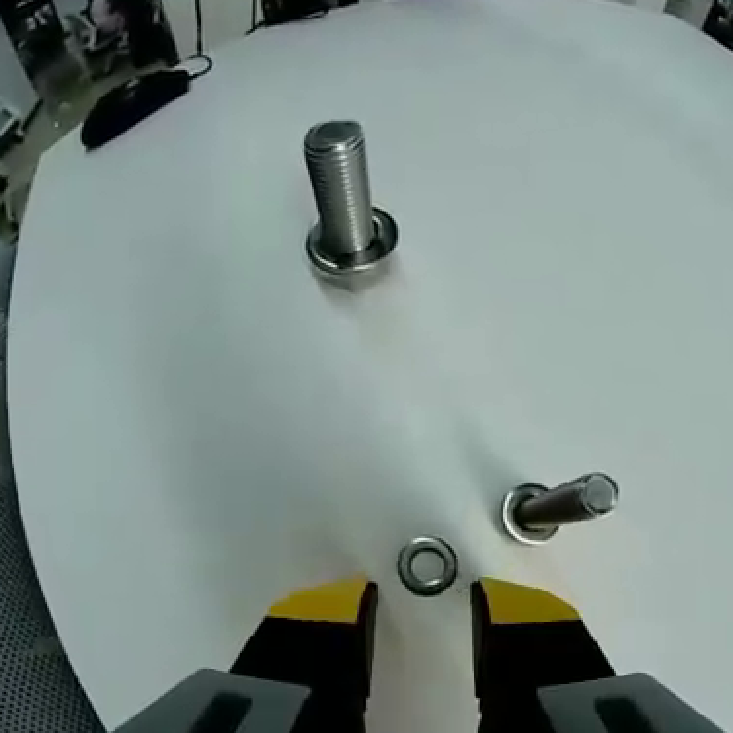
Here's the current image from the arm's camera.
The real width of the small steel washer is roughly 19 millimetres.
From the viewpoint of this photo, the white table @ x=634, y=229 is 176 millimetres away.
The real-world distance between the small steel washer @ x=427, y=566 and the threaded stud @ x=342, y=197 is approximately 124 millimetres.
